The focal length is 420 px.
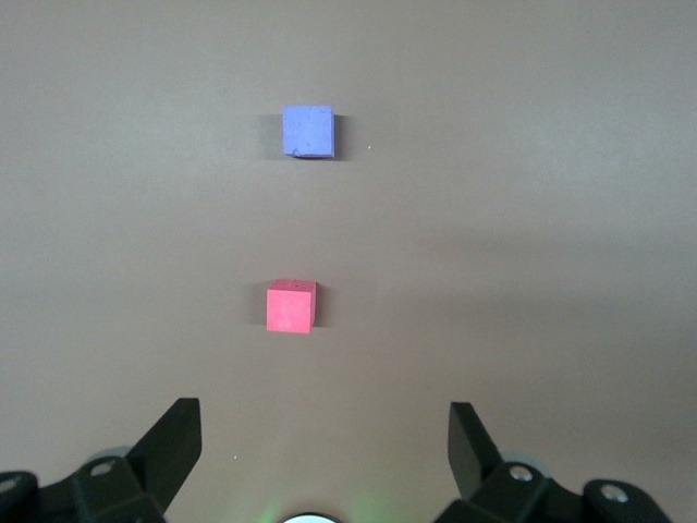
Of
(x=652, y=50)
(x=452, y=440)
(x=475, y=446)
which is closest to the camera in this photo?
(x=475, y=446)

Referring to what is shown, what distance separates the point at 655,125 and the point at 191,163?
64.5 centimetres

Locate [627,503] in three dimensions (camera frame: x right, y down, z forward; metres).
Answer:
(0.061, 0.053, 0.093)

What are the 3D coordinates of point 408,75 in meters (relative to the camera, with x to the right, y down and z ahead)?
(0.077, -0.257, 0.567)

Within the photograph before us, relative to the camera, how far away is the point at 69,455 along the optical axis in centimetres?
68.9

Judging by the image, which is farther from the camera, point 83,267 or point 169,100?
point 83,267

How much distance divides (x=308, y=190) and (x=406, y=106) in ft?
0.58

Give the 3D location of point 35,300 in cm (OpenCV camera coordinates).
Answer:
(-48.3, 5.2, 63.8)

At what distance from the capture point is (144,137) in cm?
58.9

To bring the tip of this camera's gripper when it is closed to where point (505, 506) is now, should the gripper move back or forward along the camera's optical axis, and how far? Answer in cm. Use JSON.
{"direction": "back", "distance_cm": 7.2}

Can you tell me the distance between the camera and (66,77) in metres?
0.57

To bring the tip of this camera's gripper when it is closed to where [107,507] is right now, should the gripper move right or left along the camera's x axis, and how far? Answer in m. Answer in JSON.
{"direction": "left", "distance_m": 0.040}

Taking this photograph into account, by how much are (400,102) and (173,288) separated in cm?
42.4

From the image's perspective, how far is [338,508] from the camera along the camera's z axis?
698 mm

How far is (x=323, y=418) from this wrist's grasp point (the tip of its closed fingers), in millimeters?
535

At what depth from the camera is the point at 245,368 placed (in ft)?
2.14

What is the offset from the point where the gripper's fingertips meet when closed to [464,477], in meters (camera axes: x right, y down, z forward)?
(0.045, 0.002, -0.037)

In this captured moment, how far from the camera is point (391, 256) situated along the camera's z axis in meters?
0.61

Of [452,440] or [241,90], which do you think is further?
[241,90]

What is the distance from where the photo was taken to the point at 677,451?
0.67m

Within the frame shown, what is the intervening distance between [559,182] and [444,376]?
0.33 meters

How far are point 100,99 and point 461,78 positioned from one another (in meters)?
0.50

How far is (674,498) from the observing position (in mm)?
681

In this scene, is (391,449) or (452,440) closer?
(452,440)

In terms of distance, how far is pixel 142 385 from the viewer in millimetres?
662

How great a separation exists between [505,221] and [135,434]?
26.26 inches

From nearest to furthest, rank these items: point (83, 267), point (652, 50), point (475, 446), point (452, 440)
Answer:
point (475, 446) < point (452, 440) < point (652, 50) < point (83, 267)
